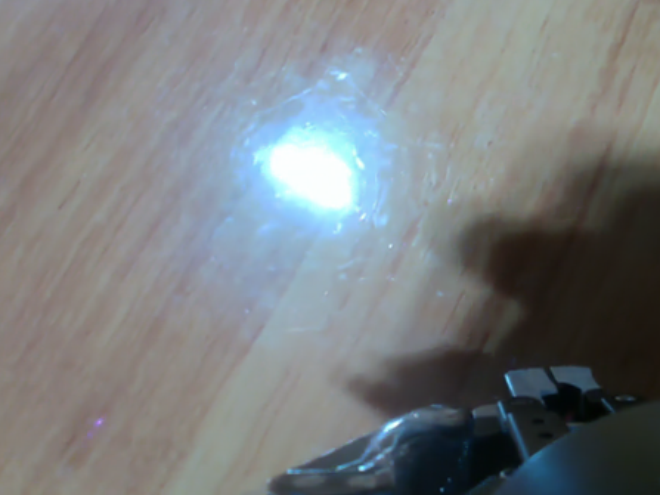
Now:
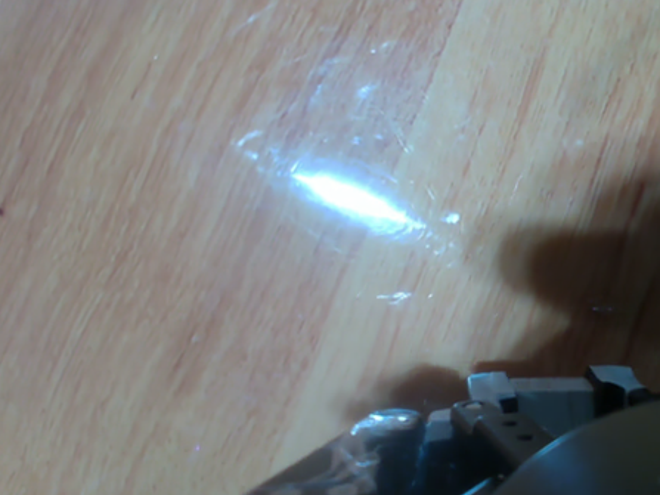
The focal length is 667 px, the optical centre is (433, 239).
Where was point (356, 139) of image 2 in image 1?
[253, 267]
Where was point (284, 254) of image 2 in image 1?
[176, 358]
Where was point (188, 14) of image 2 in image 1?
[119, 142]
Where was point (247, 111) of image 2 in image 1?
[160, 232]
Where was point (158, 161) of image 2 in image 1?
[75, 265]
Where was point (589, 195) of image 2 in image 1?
[444, 339]
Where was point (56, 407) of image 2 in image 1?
out of view
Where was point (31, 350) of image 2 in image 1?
out of view
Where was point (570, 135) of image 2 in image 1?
[435, 287]
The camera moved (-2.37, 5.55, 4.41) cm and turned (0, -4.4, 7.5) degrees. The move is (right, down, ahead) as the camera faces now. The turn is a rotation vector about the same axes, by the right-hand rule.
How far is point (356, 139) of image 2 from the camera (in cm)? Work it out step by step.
Same point in image 1: (253, 267)
Lens distortion: small
Without the rotation = (253, 267) rotated by (0, 4.4, -7.5) degrees = (312, 286)
Disparity in y = 286 - 139 = 147 px
Pixels from centre = 286 - 239 = 47 px
Depth = (focal length · move down - pixels from centre · move ahead) / disparity = (667 · 5.55 - 47 · 4.41) / 147 = (3701.85 - 207.27) / 147 = 3494.58 / 147 = 23.8 cm
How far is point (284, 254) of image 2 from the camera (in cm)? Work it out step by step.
Same point in image 1: (176, 358)
Lens distortion: small
Without the rotation = (176, 358) rotated by (0, 4.4, -7.5) degrees = (250, 383)
Disparity in y = 383 - 254 = 129 px
Pixels from centre = 383 - 239 = 144 px
Depth = (focal length · move down - pixels from centre · move ahead) / disparity = (667 · 5.55 - 144 · 4.41) / 129 = (3701.85 - 635.04) / 129 = 3066.81 / 129 = 23.8 cm
